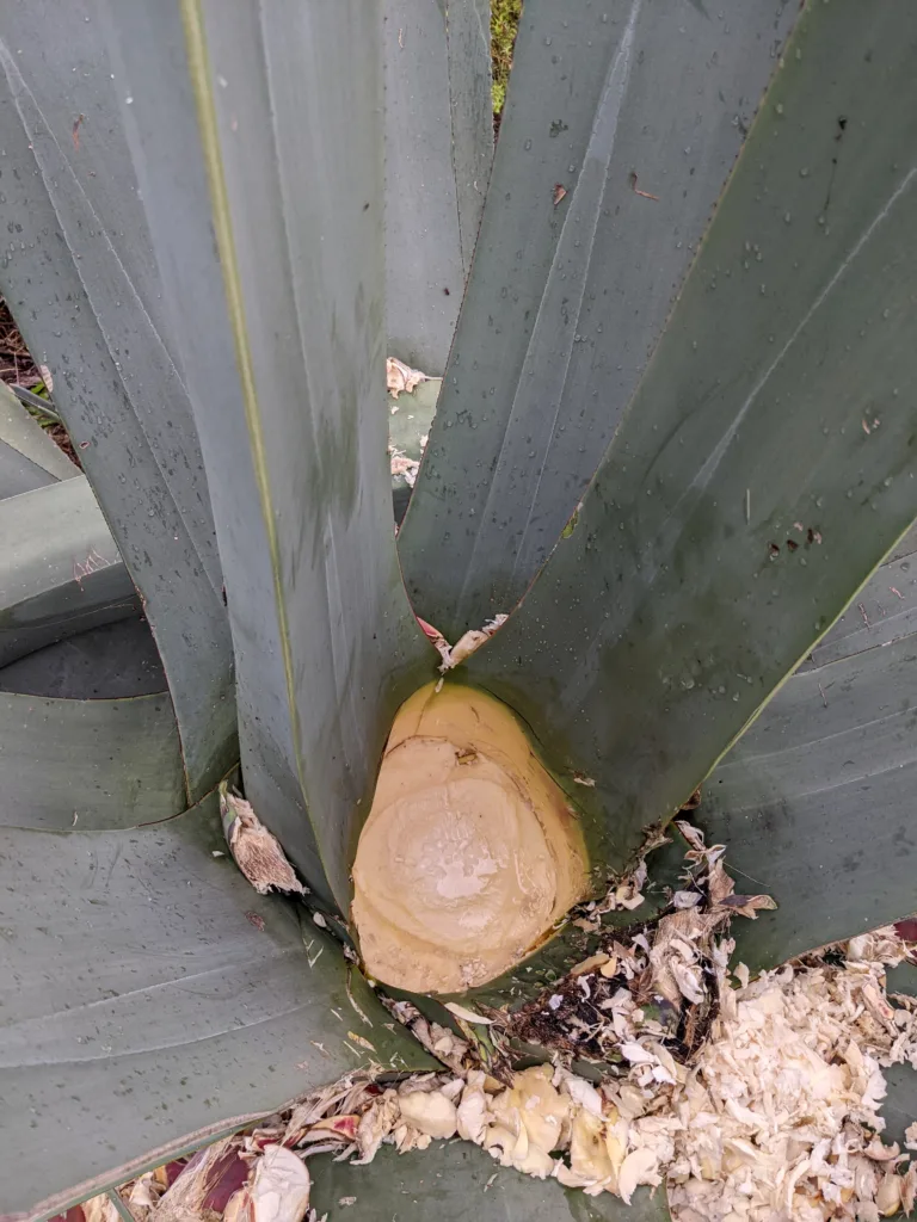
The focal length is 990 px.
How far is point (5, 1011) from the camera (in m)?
0.405
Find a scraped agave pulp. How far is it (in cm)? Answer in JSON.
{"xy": [461, 846], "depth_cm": 61.6}
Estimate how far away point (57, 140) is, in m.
0.507
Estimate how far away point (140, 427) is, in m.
0.563
